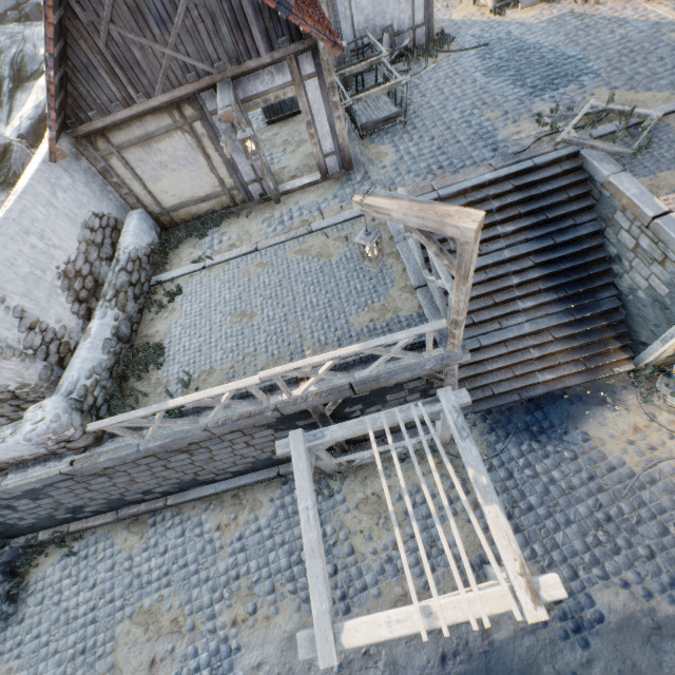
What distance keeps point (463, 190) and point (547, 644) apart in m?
9.41

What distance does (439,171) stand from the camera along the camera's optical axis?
27.7 feet

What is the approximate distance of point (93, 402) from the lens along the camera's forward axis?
6.66 metres

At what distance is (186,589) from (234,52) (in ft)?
38.4

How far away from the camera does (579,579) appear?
6.62 m

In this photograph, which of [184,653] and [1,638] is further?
[1,638]

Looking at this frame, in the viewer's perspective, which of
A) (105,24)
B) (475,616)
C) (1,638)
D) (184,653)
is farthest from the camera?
(1,638)

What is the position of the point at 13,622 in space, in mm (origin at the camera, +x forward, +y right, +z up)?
(8602, -8266, -7271)

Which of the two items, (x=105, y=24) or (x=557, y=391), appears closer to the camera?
(x=105, y=24)

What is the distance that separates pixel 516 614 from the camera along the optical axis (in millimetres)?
4309

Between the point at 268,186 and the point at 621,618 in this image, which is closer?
the point at 621,618

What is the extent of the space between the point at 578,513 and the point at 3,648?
14.0m

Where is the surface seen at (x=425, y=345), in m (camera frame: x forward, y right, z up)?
(6.21, 1.62, -0.15)

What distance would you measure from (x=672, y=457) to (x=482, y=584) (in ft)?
17.5

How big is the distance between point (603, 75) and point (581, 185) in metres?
3.65

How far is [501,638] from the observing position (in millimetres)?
6457

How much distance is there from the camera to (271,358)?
6.84 m

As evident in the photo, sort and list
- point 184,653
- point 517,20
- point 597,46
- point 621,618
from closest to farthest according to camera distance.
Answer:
1. point 621,618
2. point 184,653
3. point 597,46
4. point 517,20

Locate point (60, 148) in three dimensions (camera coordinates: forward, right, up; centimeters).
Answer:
(662, -543, 371)

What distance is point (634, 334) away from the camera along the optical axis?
7.87m

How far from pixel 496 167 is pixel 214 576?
11.8 metres

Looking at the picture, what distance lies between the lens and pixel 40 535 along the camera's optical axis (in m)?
9.19

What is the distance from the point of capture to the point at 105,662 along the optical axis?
7.72 m
